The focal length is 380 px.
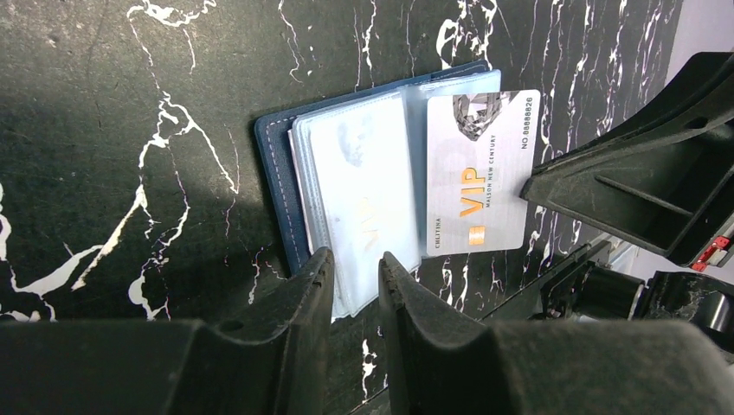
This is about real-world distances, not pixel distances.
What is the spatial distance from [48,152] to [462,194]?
167 millimetres

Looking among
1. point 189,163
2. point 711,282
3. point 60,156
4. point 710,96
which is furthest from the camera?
point 711,282

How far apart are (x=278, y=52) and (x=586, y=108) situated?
0.34m

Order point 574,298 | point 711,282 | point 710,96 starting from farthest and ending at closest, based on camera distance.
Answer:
point 574,298 → point 711,282 → point 710,96

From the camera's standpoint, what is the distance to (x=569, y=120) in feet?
1.11

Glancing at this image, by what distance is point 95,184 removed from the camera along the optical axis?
0.11m

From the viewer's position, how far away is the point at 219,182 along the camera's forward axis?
136mm

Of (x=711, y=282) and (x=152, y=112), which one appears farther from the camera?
(x=711, y=282)

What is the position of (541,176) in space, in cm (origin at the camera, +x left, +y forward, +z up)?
(-9.0, 18.5, 1.7)

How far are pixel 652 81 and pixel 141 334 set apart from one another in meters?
0.65

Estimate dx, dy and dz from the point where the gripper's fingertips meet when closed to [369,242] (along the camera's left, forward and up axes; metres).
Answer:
(-0.007, 0.027, 0.003)

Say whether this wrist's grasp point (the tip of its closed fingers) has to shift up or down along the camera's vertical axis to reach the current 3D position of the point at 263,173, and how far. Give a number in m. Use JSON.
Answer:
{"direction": "up", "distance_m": 0.033}

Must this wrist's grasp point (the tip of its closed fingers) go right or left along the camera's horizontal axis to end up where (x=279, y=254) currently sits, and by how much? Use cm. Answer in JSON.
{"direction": "left", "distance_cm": 3.2}

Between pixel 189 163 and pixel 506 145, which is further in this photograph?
pixel 506 145

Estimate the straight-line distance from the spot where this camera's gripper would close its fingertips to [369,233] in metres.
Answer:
0.03

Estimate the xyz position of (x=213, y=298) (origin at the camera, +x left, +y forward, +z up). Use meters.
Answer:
(0.057, 0.144, -0.034)

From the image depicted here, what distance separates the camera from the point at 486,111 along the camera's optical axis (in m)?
0.17

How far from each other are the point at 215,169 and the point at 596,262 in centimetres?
49.8

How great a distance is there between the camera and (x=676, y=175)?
18.7 centimetres

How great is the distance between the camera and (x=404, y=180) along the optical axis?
0.608ft

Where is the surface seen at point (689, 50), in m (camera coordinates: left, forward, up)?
(-0.483, 0.543, 0.236)

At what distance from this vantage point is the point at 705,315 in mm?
345

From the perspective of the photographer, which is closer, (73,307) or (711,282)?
(73,307)

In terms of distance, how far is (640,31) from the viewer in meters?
0.42

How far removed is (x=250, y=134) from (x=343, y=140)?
0.121 feet

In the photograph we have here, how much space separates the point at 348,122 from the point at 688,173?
0.569 feet

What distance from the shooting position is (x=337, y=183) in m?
0.16
